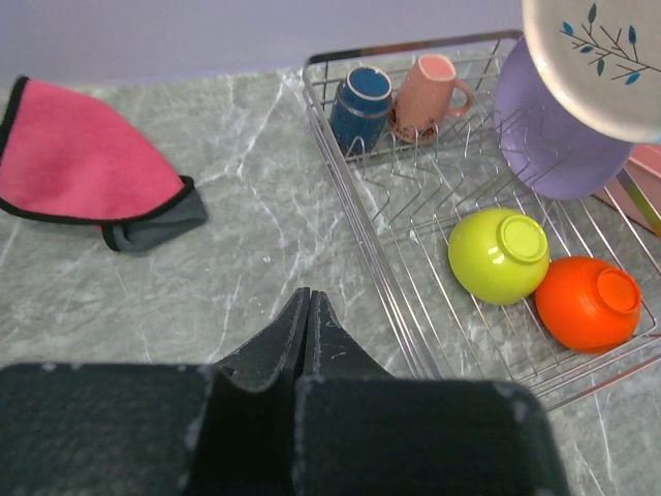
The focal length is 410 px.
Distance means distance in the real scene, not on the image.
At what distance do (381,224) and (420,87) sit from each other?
0.529ft

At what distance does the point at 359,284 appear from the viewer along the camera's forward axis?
0.455 m

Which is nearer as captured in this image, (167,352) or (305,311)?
(305,311)

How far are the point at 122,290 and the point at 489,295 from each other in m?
0.381

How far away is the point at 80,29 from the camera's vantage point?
1.427ft

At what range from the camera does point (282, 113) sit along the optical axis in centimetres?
53.2

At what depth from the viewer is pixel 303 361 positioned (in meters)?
0.084

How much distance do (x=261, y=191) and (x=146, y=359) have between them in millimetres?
220

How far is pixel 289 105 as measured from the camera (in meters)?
0.539

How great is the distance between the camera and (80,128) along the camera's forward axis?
423 mm

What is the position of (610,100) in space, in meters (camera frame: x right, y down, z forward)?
(0.231, -0.123, 0.328)

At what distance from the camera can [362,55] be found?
45.3cm

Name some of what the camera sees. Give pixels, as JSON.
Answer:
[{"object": "dish rack", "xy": [362, 207]}]

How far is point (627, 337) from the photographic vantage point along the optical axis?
413 millimetres

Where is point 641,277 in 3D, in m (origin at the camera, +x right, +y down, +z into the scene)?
(0.411, 0.035, 0.525)

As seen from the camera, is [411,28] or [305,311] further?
[411,28]

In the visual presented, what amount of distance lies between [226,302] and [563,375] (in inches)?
15.06

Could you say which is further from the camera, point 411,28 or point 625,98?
point 411,28
